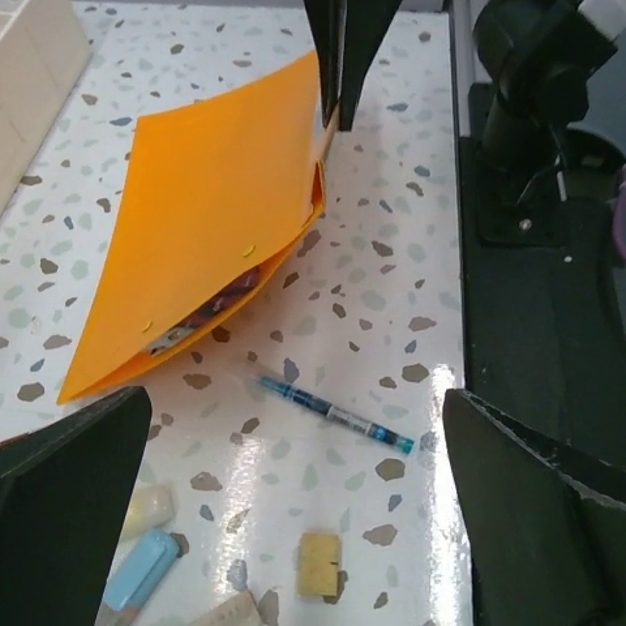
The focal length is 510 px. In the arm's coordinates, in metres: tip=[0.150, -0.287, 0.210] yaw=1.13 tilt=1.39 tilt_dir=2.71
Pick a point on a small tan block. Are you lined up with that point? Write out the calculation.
Small tan block: pixel (320, 548)
Spot straight below the gripper: (323, 521)
Gap right in the image ≈ -0.001 m
Gap up in the image ≈ -0.017 m
Image right, in the arm's axes = (cos(yaw), sin(yaw)) = (cos(1.13), sin(1.13)) = (0.427, 0.904)
Image up, in the arm's axes = (-sin(yaw), cos(yaw)) = (-0.904, 0.427)
Move = gap right × image right + gap up × image up = -0.001 × (0.427, 0.904) + (-0.017) × (-0.904, 0.427) = (0.015, -0.008) m
New position = tip + move = (0.150, -0.287) + (0.015, -0.008) = (0.165, -0.295) m
Distance to move = √(0.015² + (-0.008)²) = 0.017 m
Lined up (within 0.02 m)? 0.017 < 0.02, so yes
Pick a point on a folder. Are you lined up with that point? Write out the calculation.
Folder: pixel (224, 194)
Spot straight below the gripper: (323, 521)
Gap right in the image ≈ -0.055 m
Gap up in the image ≈ 0.173 m
Image right, in the arm's axes = (cos(yaw), sin(yaw)) = (cos(1.13), sin(1.13)) = (0.427, 0.904)
Image up, in the arm's axes = (-sin(yaw), cos(yaw)) = (-0.904, 0.427)
Move = gap right × image right + gap up × image up = -0.055 × (0.427, 0.904) + 0.173 × (-0.904, 0.427) = (-0.180, 0.024) m
New position = tip + move = (0.150, -0.287) + (-0.180, 0.024) = (-0.030, -0.263) m
Distance to move = √((-0.180)² + 0.024²) = 0.182 m
Lined up (within 0.02 m)? 0.182 ≥ 0.02, so no
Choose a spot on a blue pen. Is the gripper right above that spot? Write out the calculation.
Blue pen: pixel (284, 390)
Spot straight below the gripper: (323, 521)
Gap right in the image ≈ -0.025 m
Gap up in the image ≈ 0.083 m
Image right, in the arm's axes = (cos(yaw), sin(yaw)) = (cos(1.13), sin(1.13)) = (0.427, 0.904)
Image up, in the arm's axes = (-sin(yaw), cos(yaw)) = (-0.904, 0.427)
Move = gap right × image right + gap up × image up = -0.025 × (0.427, 0.904) + 0.083 × (-0.904, 0.427) = (-0.086, 0.013) m
New position = tip + move = (0.150, -0.287) + (-0.086, 0.013) = (0.064, -0.274) m
Distance to move = √((-0.086)² + 0.013²) = 0.087 m
Lined up (within 0.02 m)? 0.087 ≥ 0.02, so no
